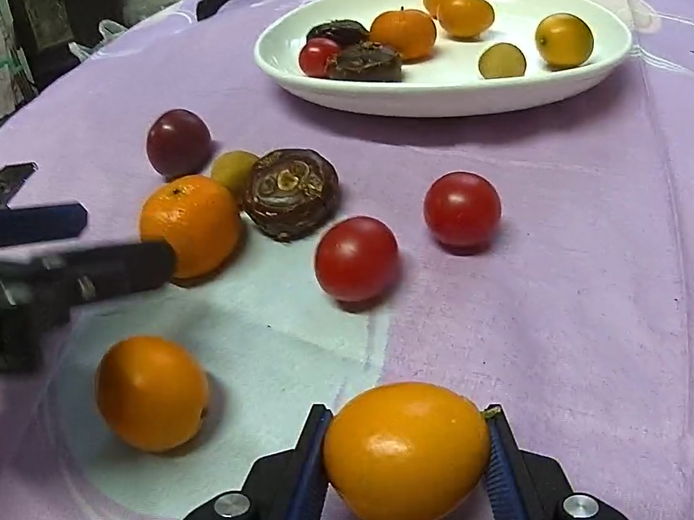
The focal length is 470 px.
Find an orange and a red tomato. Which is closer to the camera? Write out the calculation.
Orange: pixel (407, 448), depth ≈ 9.3 cm
Red tomato: pixel (357, 263), depth ≈ 15.4 cm
Comparison: 9.3 < 15.4
Closer to the camera: orange
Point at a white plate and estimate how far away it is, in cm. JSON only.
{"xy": [441, 99], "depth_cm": 20.5}
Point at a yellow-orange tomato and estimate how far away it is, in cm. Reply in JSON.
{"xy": [407, 30], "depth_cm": 26.2}
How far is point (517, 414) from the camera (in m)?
0.137
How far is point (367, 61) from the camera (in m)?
0.245
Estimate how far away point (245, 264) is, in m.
0.190
